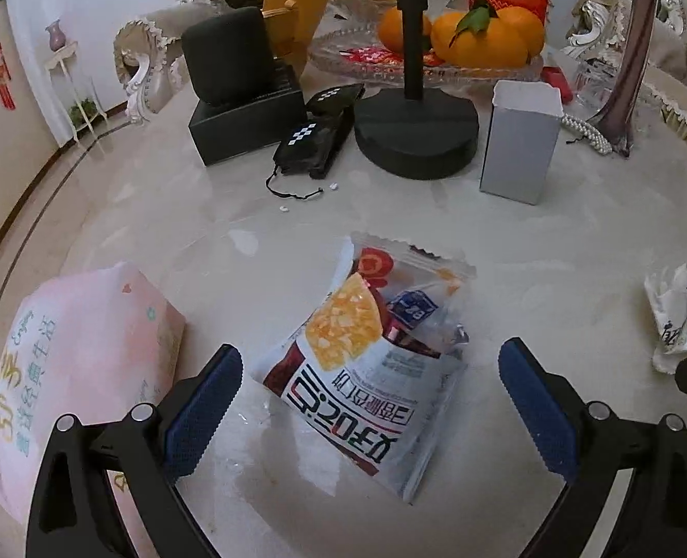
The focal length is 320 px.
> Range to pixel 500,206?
Depth: 18.1cm.
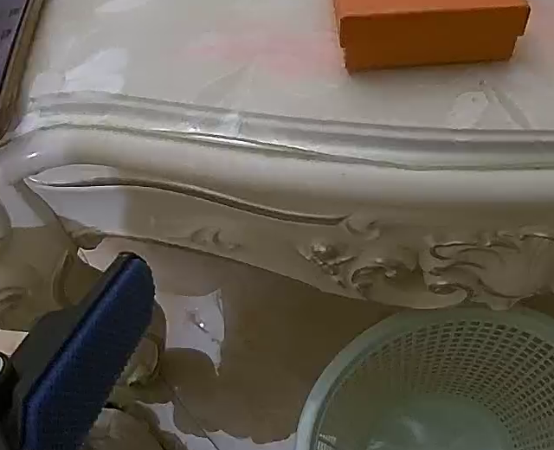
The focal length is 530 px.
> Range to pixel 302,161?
Depth: 19.2cm.
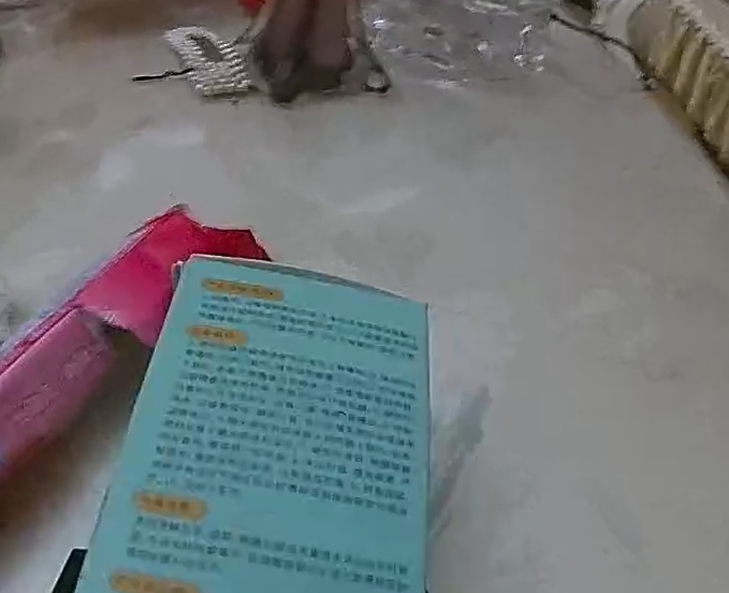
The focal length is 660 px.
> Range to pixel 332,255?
Depth: 21.1cm.
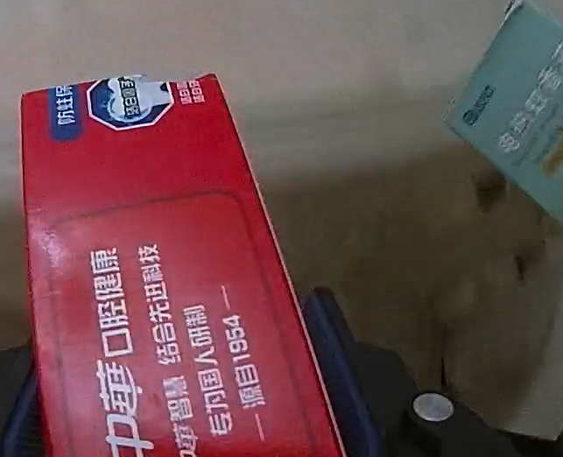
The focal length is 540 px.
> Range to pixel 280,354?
Depth: 9.2cm.
